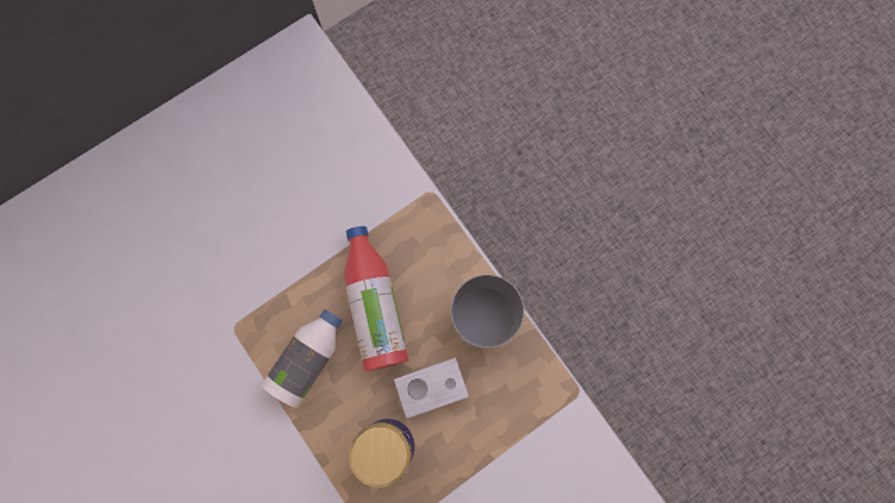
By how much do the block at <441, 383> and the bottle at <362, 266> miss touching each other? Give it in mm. roughly 17 mm
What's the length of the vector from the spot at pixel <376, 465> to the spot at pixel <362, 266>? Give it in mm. roughly 256 mm
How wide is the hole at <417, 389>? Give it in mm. roughly 27 mm
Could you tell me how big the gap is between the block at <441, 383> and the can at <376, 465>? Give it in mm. roughly 10 mm
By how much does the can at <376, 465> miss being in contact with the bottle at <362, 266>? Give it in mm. roughly 67 mm
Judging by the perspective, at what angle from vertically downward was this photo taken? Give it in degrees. roughly 11°
